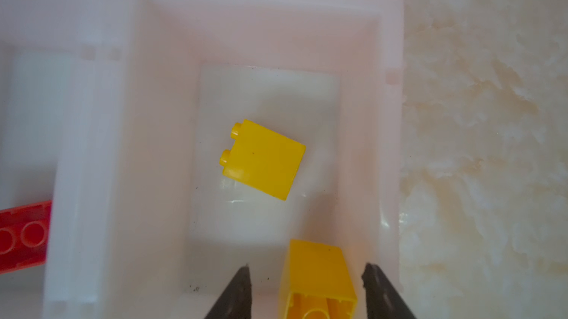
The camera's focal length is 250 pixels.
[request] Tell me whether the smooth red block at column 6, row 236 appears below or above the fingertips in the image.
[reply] Above
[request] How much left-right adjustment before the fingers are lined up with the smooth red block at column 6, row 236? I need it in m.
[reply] 0.162 m to the left
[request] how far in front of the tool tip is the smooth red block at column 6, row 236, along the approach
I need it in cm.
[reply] Around 3.7 cm
